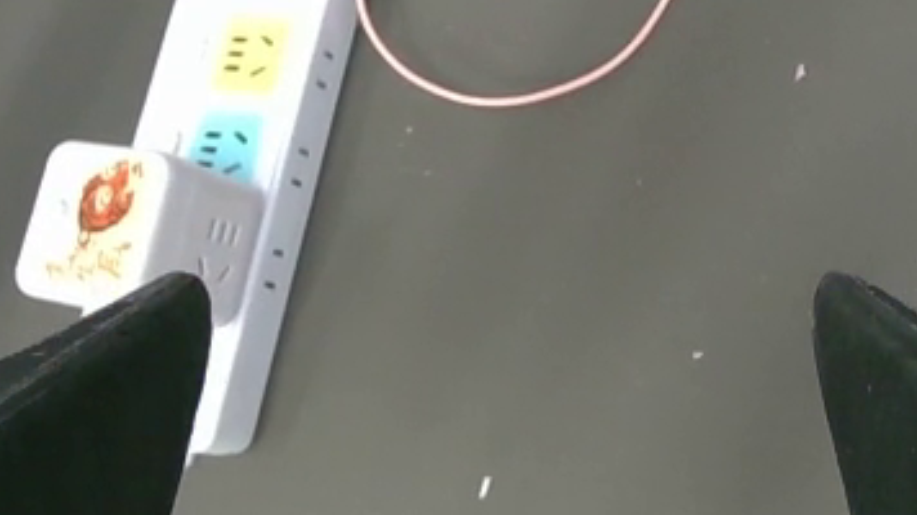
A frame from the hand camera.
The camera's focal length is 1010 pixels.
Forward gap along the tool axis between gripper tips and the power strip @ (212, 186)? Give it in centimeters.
~14.5cm
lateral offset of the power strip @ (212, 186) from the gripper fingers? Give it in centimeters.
left by 11.3cm
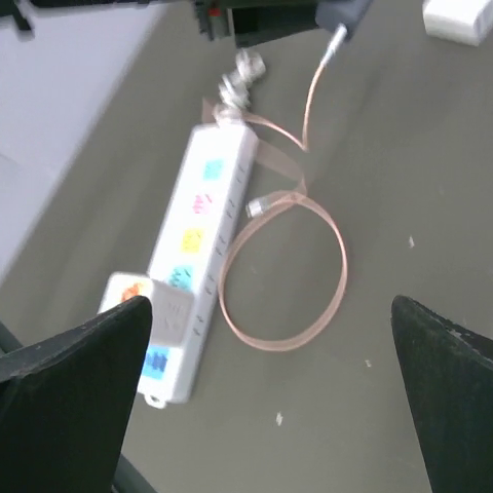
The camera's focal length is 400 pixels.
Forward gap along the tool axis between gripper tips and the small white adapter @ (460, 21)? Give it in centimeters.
~31.8cm
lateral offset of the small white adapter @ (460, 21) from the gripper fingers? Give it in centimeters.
right by 17.1cm
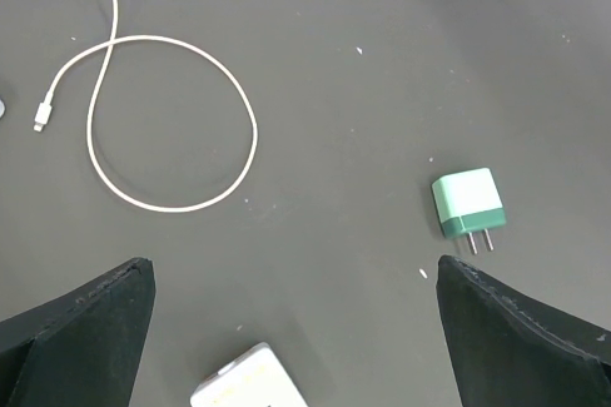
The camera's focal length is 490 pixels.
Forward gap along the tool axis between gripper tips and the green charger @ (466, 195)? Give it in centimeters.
~15.5cm
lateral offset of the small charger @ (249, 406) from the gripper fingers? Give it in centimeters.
left by 2.5cm
